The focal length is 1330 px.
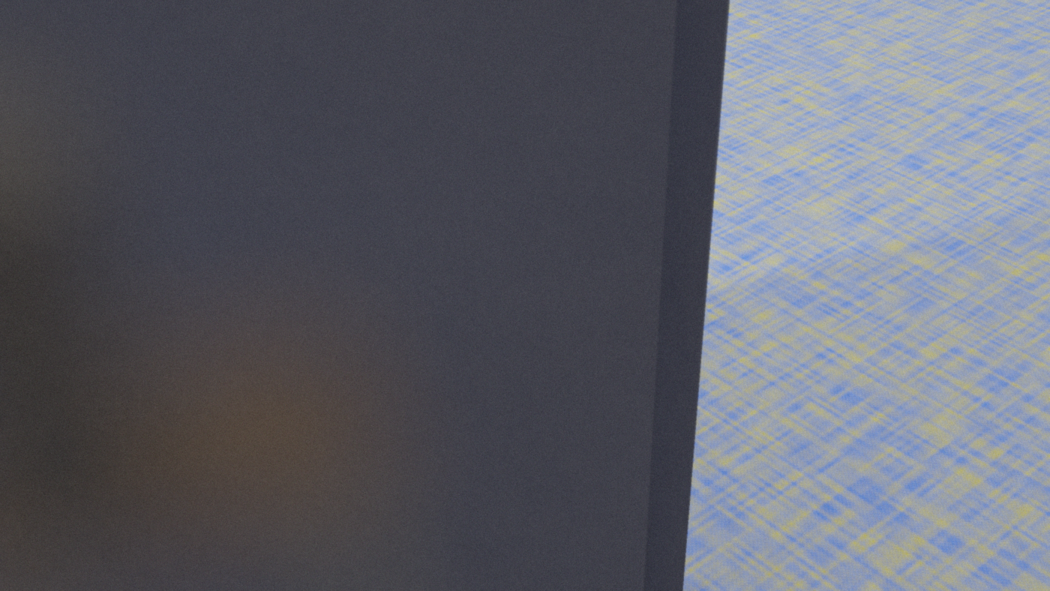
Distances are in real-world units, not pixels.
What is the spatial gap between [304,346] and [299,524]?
0.114 feet

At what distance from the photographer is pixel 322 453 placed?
199 mm

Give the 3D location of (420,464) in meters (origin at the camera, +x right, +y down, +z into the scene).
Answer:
(-0.016, 0.025, 0.199)

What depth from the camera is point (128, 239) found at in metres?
0.180

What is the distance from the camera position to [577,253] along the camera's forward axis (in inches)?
6.94

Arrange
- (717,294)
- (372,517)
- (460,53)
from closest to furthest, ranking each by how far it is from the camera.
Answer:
1. (460,53)
2. (372,517)
3. (717,294)

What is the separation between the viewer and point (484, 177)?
17.1 cm

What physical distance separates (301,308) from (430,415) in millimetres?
25

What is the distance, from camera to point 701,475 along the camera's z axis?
0.707 m

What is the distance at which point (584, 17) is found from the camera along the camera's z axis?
0.158 metres

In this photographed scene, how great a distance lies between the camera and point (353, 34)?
161 millimetres

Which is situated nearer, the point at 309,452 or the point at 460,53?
the point at 460,53

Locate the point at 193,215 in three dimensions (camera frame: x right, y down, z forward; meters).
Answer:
(-0.044, -0.011, 0.177)

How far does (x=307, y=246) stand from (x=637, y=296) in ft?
0.147

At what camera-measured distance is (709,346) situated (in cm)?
80.2

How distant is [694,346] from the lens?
0.201 meters

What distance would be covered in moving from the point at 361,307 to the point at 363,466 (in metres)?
0.029

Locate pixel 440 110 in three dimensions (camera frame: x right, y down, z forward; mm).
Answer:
(-11, -23, 166)

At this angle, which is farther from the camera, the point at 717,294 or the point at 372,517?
the point at 717,294

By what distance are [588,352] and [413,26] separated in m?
0.052

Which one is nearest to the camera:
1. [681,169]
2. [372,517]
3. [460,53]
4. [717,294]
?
[460,53]
